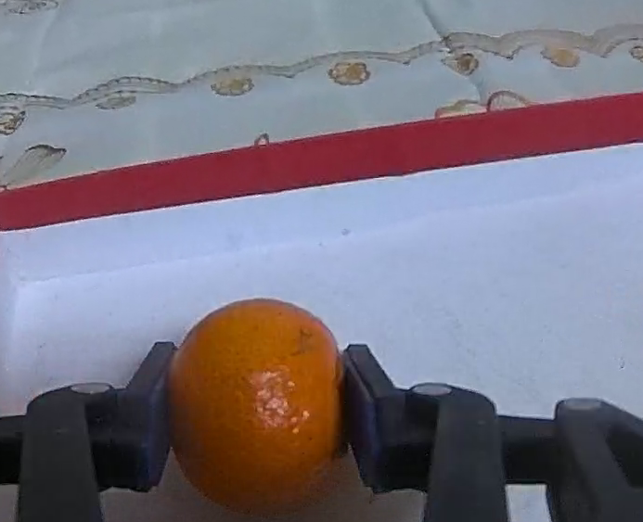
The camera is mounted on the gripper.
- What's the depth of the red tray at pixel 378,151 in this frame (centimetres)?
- about 20.8 centimetres
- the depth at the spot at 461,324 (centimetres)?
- about 19.0 centimetres
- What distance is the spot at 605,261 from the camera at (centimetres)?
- about 20.6 centimetres
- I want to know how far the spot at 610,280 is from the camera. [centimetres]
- about 20.0 centimetres
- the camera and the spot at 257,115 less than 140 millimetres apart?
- nope
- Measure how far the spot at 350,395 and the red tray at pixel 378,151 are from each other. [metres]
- about 0.101 metres
